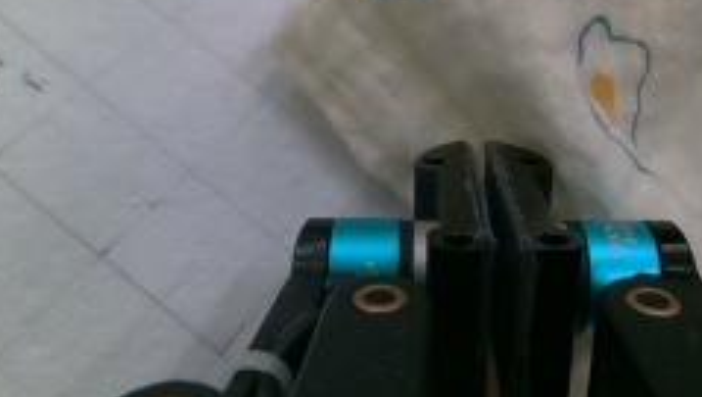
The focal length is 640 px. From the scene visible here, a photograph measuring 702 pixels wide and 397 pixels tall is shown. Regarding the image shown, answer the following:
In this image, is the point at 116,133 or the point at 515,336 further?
the point at 116,133

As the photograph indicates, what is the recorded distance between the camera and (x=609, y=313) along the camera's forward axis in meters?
0.065

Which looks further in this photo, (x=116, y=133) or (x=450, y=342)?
(x=116, y=133)

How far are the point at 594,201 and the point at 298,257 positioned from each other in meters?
0.046

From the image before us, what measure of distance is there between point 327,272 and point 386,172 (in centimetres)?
2.7

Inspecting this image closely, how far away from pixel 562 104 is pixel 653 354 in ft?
0.138

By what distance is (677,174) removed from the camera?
0.102 meters

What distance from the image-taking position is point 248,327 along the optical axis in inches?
4.08

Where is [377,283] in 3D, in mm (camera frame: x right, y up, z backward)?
(3, -9, -72)

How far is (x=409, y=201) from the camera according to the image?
0.100 meters

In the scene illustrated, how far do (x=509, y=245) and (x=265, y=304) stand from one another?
4.6 centimetres

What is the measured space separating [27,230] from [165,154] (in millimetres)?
24

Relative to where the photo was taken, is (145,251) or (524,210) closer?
(524,210)

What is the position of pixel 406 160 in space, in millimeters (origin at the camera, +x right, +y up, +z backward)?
(9, 6, -98)

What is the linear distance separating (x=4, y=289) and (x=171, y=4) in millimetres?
58

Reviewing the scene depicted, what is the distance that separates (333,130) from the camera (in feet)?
0.379

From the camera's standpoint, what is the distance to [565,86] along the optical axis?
90 mm

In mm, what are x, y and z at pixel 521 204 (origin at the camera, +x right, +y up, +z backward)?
(22, -1, -79)

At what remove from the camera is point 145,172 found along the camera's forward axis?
110 mm

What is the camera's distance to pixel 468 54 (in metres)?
0.090

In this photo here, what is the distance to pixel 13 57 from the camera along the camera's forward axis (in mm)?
114
